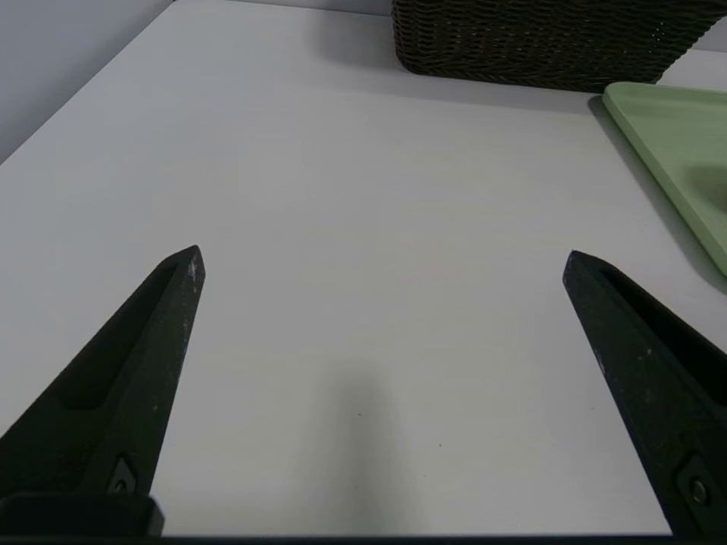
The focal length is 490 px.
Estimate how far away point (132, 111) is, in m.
0.36
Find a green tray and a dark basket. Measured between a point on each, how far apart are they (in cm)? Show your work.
Green tray: at (697, 131), depth ≈ 38.7 cm
Dark basket: at (563, 44), depth ≈ 40.5 cm
Gap in the image plane ≈ 12.7 cm
Depth gap = 40.5 − 38.7 = 1.8 cm
Total distance = √(gap in the image plane² + depth gap²) = √(12.7² + 1.8²) = 12.8 cm
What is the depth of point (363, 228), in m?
0.28
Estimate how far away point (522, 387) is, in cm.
20.8
